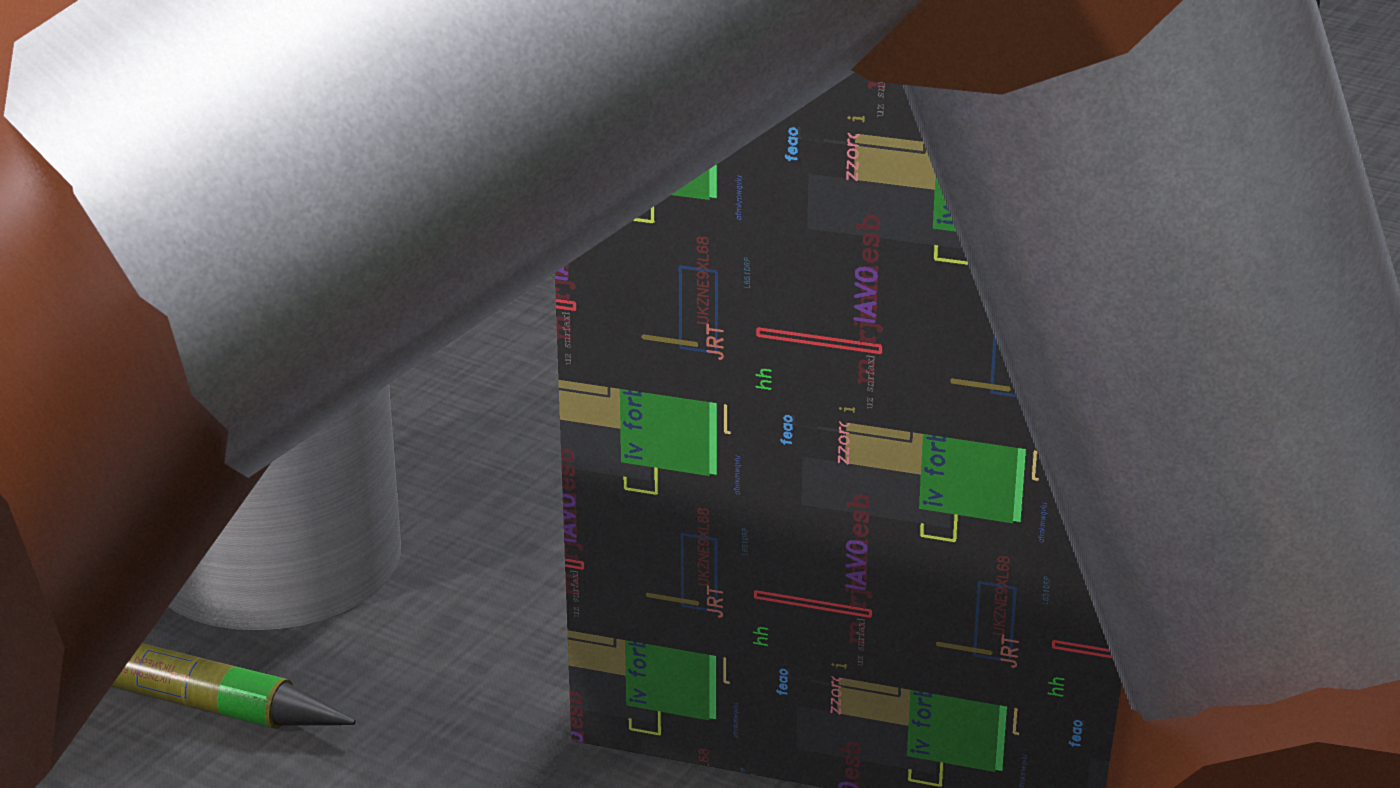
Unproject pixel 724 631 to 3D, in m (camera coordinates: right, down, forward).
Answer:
(0.007, 0.068, 0.732)

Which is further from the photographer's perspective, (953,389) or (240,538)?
(240,538)

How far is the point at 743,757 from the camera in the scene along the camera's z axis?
753 mm

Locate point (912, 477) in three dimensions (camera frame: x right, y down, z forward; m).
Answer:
(0.057, 0.022, 0.688)

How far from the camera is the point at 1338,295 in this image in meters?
0.51

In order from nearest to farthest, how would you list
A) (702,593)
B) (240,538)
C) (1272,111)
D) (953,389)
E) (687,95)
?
(687,95), (1272,111), (953,389), (702,593), (240,538)

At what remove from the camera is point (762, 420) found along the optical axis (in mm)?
693

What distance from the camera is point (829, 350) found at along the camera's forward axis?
0.68 metres

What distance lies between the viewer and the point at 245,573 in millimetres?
809

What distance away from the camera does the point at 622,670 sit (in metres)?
0.75

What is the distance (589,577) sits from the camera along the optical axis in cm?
73.7

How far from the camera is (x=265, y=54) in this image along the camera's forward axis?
1.329ft

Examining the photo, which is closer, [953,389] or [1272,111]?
[1272,111]

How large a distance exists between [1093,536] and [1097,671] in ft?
0.54

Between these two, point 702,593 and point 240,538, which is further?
point 240,538

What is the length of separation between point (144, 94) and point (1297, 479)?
9.72 inches

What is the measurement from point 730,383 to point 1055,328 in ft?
0.61

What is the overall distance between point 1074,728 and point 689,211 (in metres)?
0.18

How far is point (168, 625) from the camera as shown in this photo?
822mm

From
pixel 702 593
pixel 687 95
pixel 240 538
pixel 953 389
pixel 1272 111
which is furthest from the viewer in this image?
pixel 240 538

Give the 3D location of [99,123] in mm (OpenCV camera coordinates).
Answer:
(-94, -42, 399)

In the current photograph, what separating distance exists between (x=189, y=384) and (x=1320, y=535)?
242 mm

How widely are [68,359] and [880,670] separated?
38.6 centimetres
